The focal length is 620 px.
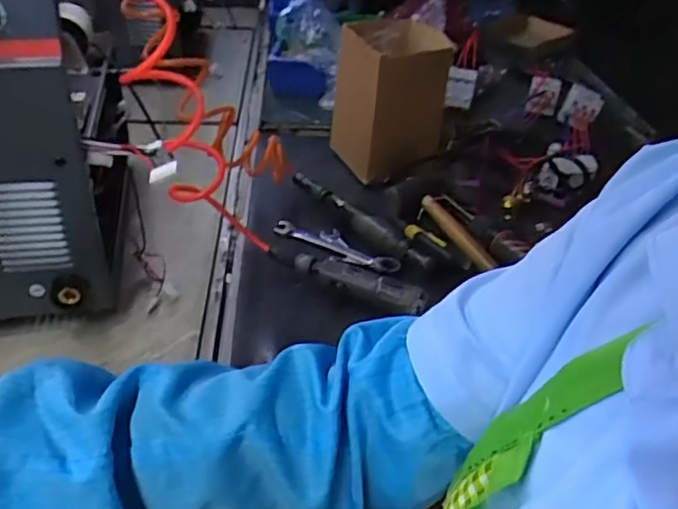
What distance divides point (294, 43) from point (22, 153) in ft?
2.386

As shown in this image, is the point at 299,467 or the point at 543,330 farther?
the point at 299,467

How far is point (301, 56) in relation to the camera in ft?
3.906

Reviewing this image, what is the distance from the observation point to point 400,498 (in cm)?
35.2

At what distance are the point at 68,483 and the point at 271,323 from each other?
455 millimetres

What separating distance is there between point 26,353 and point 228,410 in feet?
1.494

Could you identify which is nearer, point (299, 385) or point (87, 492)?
point (87, 492)

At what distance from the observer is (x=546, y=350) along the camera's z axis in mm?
292

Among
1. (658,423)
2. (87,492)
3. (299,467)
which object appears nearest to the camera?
(658,423)

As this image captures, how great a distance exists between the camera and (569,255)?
0.293m

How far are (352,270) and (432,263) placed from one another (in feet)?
0.336

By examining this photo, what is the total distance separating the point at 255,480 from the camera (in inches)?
13.20

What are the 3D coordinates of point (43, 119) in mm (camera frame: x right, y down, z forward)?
(-274, -125, 577)

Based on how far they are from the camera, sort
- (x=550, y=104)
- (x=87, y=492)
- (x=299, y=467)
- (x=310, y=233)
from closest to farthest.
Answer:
(x=87, y=492) < (x=299, y=467) < (x=310, y=233) < (x=550, y=104)

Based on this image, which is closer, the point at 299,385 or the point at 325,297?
the point at 299,385

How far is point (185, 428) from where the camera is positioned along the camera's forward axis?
0.320 metres

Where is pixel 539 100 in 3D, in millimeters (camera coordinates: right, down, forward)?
(364, -279, 1131)

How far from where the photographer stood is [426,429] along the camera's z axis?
32.5 cm

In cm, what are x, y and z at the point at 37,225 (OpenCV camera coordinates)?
(-31.1, -3.0, 64.3)

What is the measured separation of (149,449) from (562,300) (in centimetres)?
21.9

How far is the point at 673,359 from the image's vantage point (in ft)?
0.681

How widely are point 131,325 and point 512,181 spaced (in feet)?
1.927

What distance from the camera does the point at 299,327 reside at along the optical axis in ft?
2.433
